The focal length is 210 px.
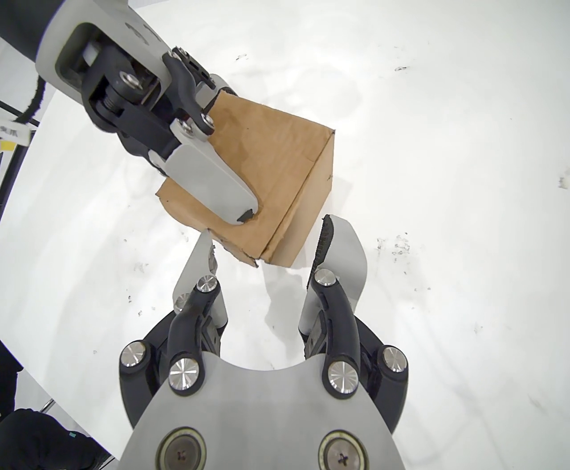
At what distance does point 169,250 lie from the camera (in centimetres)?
22.3

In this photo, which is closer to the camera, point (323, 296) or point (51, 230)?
point (323, 296)

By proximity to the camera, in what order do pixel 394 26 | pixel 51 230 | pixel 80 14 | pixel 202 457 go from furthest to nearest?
pixel 51 230, pixel 394 26, pixel 80 14, pixel 202 457

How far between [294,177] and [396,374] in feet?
0.30

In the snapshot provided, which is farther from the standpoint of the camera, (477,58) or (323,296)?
(477,58)

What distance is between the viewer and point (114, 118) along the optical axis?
8.3 centimetres

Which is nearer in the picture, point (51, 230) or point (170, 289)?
point (170, 289)

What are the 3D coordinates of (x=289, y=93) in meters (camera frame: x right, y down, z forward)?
(0.021, -0.143, 0.215)

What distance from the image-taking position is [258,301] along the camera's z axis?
18.6 cm

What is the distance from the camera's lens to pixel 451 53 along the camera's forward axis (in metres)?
0.17

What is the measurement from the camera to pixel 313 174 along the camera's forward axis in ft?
0.38

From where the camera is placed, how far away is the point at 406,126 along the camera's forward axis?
0.570ft

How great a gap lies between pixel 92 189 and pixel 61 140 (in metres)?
0.14

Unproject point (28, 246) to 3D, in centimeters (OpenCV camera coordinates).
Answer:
(-35.5, 2.1, 30.3)

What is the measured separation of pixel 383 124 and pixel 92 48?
7.89 inches

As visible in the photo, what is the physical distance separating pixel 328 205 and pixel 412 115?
0.359 ft

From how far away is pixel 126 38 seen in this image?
0.08 m

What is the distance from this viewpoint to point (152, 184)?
24.8cm

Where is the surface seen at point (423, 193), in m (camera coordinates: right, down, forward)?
(0.123, -0.030, 0.161)

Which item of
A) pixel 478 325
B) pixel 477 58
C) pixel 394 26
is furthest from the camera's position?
pixel 394 26

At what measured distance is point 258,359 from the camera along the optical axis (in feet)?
0.58

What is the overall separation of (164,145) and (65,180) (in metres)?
0.33

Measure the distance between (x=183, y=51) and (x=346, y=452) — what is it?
19.5 centimetres
